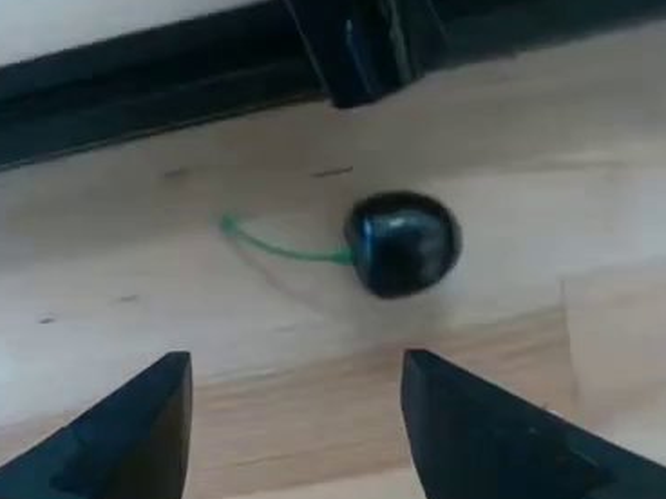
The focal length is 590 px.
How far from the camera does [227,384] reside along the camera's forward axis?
15.0 centimetres

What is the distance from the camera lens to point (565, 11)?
13.0 centimetres

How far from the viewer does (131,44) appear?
119 mm

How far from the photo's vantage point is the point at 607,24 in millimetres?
135

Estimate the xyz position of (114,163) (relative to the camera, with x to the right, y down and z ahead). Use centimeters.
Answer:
(-5.4, -2.2, 14.2)

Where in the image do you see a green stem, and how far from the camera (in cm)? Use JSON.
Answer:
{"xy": [321, 255], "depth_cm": 14.8}

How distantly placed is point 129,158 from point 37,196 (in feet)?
0.09

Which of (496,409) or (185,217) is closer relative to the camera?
(496,409)

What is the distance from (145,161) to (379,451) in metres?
0.10

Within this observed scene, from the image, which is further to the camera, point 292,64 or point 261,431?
point 261,431

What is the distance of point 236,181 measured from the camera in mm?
144

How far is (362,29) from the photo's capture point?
0.11 meters

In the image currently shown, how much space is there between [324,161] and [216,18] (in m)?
0.04

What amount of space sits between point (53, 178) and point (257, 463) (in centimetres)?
9.2

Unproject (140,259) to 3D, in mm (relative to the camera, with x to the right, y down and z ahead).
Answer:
(-49, 2, 145)

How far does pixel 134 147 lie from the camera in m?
0.14

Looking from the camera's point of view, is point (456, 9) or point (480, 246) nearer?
point (456, 9)

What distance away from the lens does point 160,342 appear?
0.15m
